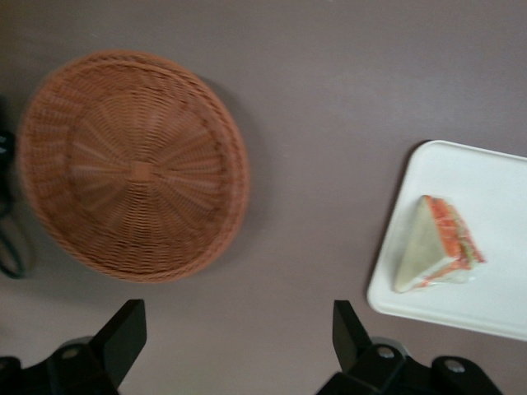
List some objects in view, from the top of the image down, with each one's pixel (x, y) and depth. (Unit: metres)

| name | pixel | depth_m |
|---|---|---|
| brown wicker basket | [128, 160] | 0.435 |
| white rectangular tray | [488, 188] | 0.439 |
| sandwich wedge | [440, 247] | 0.375 |

